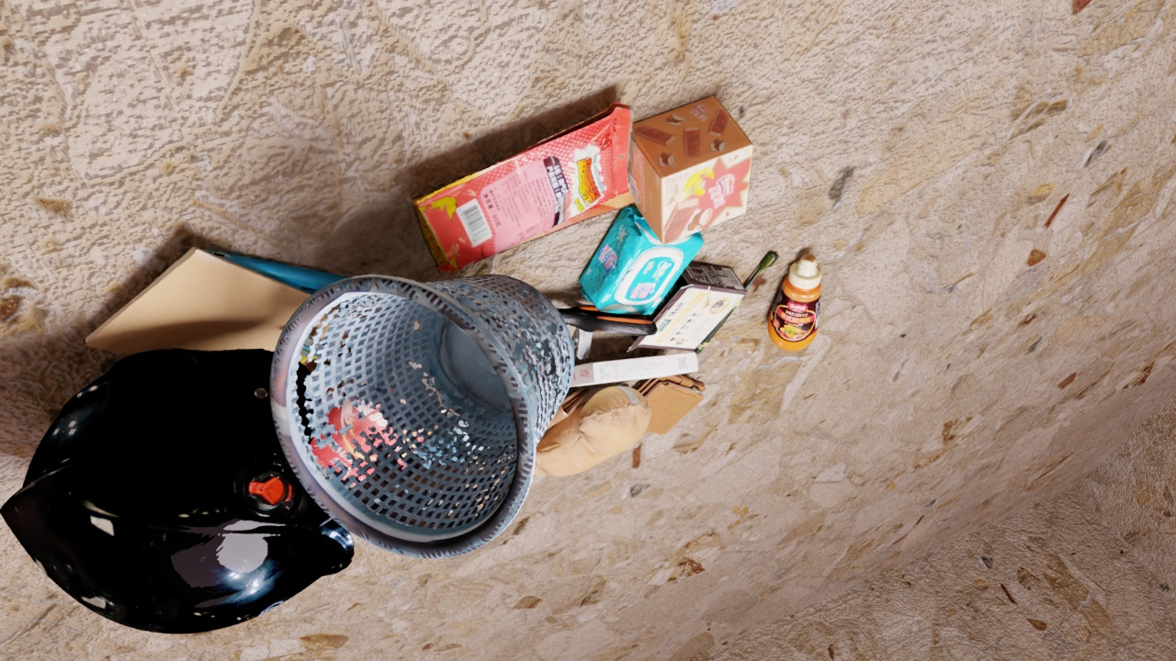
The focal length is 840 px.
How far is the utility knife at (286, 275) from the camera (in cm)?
76.3
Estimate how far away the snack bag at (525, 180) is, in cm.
76.4
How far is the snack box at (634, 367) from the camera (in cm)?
106.2
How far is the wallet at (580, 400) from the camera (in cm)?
114.6
